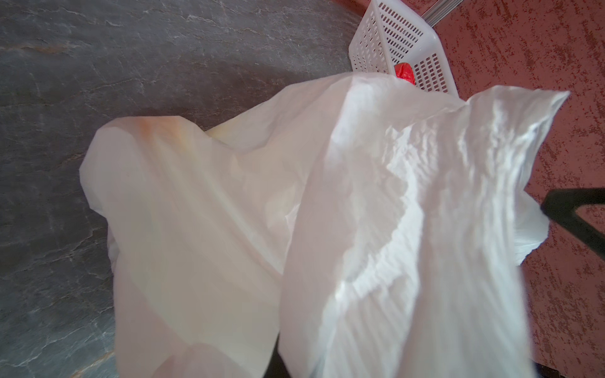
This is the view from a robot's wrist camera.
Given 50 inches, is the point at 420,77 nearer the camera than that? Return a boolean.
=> True
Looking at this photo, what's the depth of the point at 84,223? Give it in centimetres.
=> Approximately 18.9 centimetres.
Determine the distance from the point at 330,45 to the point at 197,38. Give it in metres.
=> They're about 0.280 metres apart.
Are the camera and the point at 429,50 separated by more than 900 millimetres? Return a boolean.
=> False
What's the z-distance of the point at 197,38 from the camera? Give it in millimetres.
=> About 292 millimetres from the camera.
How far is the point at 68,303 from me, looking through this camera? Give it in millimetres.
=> Close to 173 millimetres.
